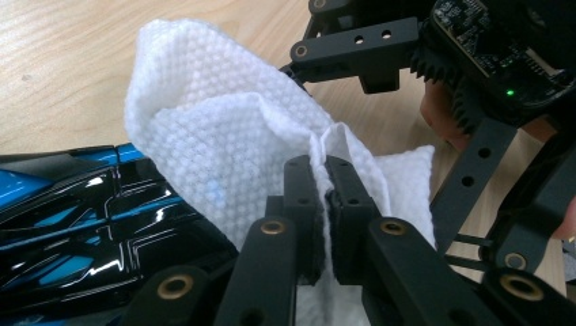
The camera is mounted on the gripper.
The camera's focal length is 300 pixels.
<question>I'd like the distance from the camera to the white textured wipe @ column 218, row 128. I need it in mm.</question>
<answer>89 millimeters</answer>
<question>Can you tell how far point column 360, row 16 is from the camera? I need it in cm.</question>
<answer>12.2 centimeters</answer>
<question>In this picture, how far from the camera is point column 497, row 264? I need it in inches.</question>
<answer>3.2 inches</answer>
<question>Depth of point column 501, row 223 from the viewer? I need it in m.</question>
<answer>0.091 meters</answer>
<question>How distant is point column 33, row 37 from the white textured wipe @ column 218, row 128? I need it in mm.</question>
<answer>123 millimeters</answer>
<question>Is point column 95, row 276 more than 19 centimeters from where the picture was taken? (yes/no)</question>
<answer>no</answer>
